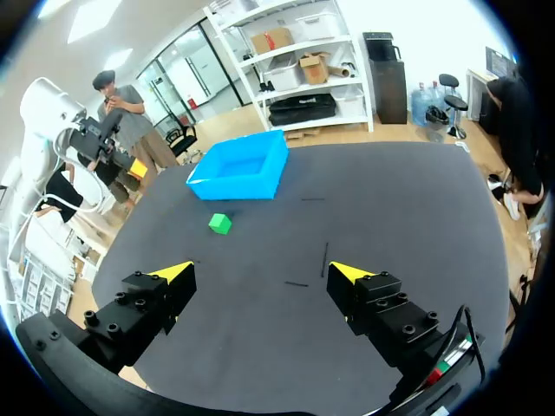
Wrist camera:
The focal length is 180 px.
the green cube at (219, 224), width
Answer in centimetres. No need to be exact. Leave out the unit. 5
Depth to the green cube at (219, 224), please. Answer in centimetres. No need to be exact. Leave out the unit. 36
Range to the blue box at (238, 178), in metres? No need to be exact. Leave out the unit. 0.36
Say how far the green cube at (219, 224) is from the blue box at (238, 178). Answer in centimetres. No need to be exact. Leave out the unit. 10
